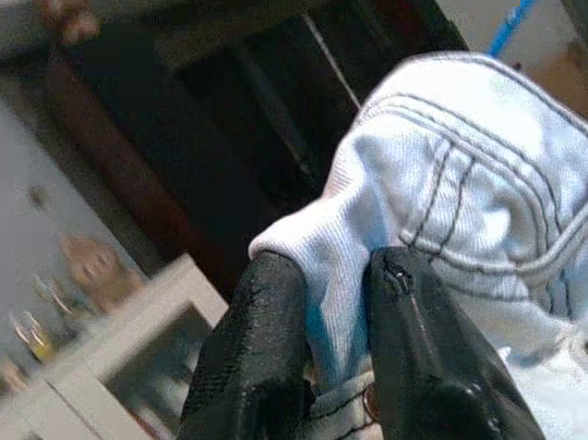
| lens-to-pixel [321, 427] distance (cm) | 8.9 |
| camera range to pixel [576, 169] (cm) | 11.9 |
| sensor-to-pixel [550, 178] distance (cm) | 11.5 |
